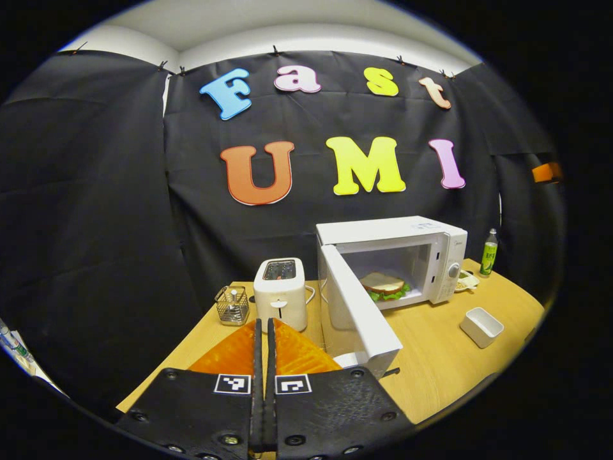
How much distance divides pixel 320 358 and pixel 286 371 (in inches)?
0.81

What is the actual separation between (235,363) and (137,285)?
0.741m

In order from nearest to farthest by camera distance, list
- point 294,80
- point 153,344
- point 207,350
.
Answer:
point 207,350, point 153,344, point 294,80

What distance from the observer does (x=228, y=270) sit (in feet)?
2.766

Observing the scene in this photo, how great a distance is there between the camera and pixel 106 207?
424 millimetres

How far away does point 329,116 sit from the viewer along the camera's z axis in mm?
801

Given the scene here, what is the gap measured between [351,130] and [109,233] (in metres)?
1.080

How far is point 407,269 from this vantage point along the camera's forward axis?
603 millimetres

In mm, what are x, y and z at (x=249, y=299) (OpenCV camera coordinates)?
(-180, 259, 612)

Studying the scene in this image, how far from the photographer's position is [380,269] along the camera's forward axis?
66.4 centimetres

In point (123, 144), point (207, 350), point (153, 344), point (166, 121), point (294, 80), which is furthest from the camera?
point (294, 80)

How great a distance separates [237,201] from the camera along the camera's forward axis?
0.793 metres

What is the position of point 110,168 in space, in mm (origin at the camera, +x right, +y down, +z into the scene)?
(-652, -248, 418)

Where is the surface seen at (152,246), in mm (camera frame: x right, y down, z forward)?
(-575, 70, 609)

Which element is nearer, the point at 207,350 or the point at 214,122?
the point at 207,350

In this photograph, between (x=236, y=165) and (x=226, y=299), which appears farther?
(x=236, y=165)

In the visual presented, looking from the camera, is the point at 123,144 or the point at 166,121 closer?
the point at 123,144

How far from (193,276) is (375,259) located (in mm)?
768

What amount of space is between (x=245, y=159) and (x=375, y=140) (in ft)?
1.975

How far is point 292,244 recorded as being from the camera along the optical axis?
0.840 meters

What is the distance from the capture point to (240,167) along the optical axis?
2.555 feet

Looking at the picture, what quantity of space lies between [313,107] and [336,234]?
709 millimetres

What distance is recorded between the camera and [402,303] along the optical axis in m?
0.506
